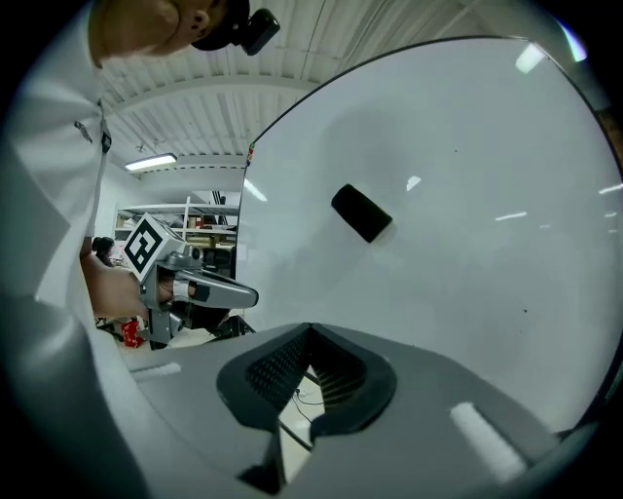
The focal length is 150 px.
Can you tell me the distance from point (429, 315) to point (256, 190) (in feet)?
2.147

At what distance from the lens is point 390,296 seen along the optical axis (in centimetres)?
22.0

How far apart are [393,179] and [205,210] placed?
3198mm

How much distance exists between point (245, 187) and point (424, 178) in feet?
2.305

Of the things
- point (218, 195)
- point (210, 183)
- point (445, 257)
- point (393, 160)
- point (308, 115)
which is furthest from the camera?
point (218, 195)

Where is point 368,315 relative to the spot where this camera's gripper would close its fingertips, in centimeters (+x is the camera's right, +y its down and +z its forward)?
(10.5, 6.4, 13.3)

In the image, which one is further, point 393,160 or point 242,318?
point 242,318

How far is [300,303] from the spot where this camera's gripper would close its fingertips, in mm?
253

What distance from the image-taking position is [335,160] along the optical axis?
313 millimetres

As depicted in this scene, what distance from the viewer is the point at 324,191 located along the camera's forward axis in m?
0.326

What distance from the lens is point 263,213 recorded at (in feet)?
1.640

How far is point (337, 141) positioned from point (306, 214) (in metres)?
0.200

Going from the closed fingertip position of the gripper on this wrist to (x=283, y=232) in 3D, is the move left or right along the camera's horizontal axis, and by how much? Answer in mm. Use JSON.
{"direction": "left", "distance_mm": 76}

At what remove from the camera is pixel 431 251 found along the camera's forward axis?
7.34 inches

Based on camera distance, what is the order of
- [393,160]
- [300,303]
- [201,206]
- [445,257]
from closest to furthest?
[445,257] → [393,160] → [300,303] → [201,206]

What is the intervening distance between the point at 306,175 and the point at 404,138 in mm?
249

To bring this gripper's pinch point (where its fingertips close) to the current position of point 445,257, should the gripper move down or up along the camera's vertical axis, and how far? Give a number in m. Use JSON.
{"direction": "up", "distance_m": 0.041}

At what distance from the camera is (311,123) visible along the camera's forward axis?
0.383 metres

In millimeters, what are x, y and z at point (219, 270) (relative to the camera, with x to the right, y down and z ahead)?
(-807, 180, 1139)

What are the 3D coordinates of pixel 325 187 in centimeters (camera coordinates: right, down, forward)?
(2.9, -14.4, 32.6)

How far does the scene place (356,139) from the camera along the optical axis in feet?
0.914

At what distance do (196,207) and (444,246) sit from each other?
3164 mm

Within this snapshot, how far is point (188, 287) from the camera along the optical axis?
0.147m

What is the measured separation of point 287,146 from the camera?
44.8 cm

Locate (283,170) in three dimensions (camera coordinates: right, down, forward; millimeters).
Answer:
(-97, -262, 446)

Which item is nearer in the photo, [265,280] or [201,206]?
[265,280]

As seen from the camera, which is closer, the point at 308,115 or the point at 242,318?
the point at 308,115
